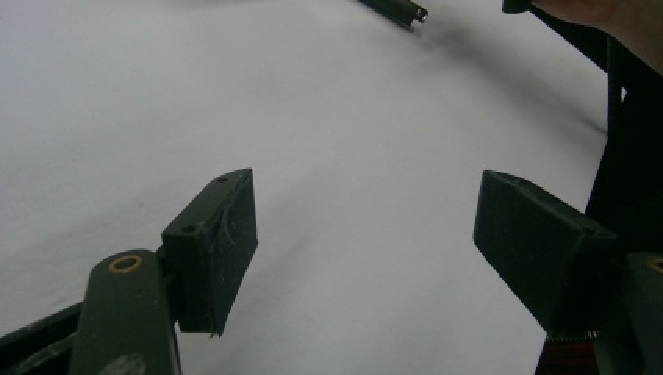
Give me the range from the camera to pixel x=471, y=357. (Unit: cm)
16.7cm

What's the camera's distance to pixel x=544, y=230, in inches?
3.0in

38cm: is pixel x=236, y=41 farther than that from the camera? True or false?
false

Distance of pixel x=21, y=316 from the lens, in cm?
11.1cm

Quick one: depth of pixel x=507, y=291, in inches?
7.8in

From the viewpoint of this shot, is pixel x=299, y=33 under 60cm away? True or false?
true

